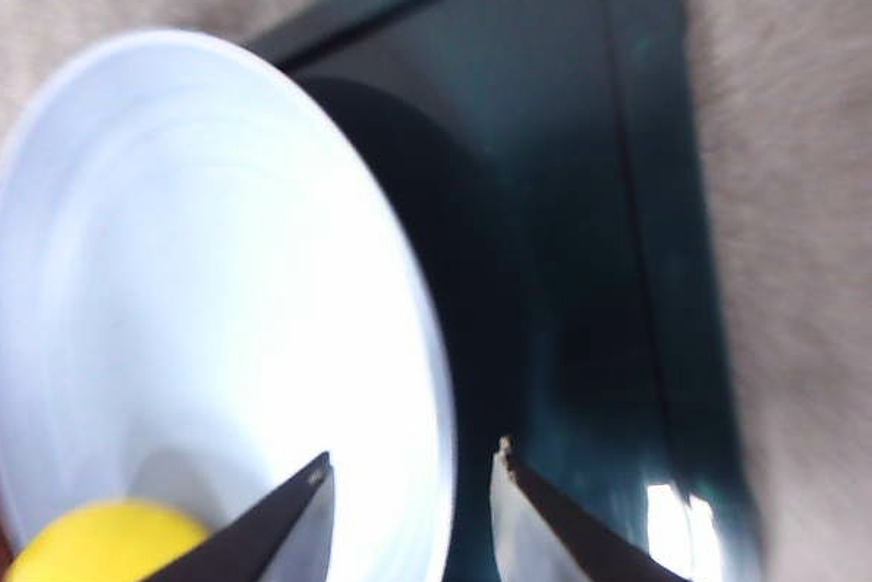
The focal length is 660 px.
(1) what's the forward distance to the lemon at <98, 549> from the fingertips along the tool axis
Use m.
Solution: Around 0.041 metres to go.
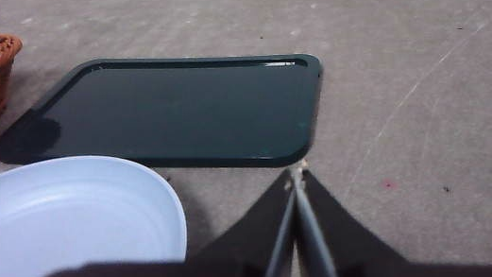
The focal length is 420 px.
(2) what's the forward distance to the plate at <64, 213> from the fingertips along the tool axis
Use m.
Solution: Around 0.142 metres to go.
